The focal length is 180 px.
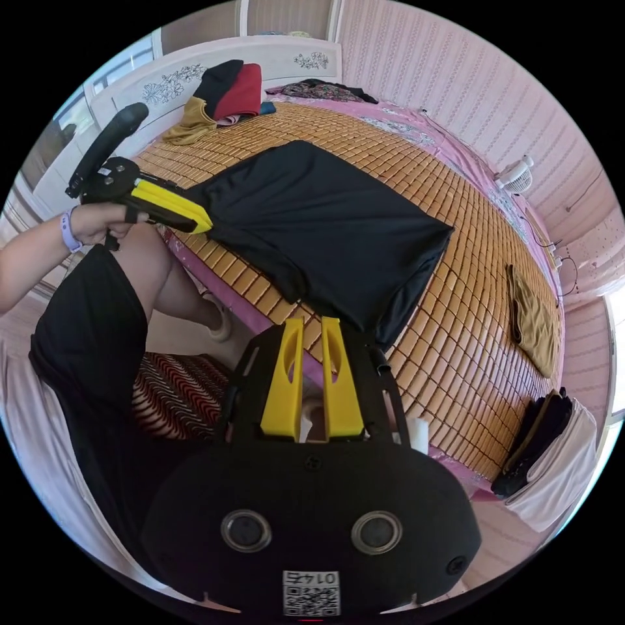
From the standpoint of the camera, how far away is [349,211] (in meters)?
0.313

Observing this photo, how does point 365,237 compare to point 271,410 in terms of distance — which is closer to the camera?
point 271,410

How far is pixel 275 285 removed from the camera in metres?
0.265

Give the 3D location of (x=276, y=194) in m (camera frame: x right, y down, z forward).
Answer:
(-0.073, -0.242, 0.309)

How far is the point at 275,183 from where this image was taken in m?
0.318

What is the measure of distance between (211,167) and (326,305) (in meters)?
0.472

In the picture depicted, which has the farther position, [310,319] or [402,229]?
[402,229]

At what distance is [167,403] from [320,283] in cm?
36.1

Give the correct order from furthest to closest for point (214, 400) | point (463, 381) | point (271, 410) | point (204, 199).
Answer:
point (214, 400)
point (204, 199)
point (463, 381)
point (271, 410)

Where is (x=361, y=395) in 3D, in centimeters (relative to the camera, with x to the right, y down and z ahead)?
(1.9, 3.1, 6.9)

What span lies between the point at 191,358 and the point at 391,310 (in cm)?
59.9

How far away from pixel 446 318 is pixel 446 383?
0.113m

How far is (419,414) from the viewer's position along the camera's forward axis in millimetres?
234

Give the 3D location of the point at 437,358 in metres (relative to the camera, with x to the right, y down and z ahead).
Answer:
(0.203, 0.066, 0.256)

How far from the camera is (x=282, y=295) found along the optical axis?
10.33 inches

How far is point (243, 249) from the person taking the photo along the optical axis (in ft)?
0.899

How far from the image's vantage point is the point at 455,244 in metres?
0.324

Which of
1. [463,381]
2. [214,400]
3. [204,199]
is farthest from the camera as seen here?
[214,400]

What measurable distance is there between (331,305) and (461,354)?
25.4 centimetres

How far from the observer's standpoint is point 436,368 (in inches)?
9.90

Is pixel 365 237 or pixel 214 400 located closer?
pixel 365 237

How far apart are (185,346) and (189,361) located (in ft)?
1.356

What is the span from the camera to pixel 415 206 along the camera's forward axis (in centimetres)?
33.9
